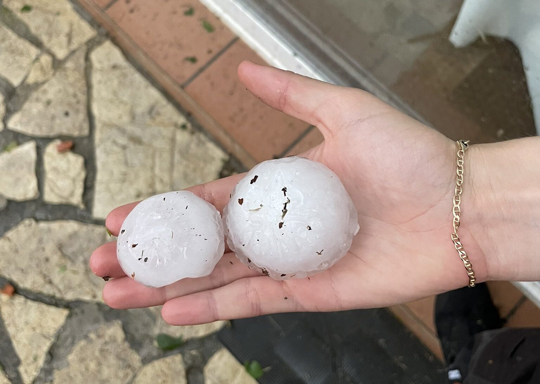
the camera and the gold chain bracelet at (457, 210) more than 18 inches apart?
nope
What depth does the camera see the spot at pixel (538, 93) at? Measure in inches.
13.4 inches
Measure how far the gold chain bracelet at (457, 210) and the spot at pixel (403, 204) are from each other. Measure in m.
0.022 meters
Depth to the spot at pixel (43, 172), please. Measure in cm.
38.5 centimeters
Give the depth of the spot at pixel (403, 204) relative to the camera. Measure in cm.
28.4 centimeters
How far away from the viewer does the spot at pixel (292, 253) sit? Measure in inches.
10.5 inches
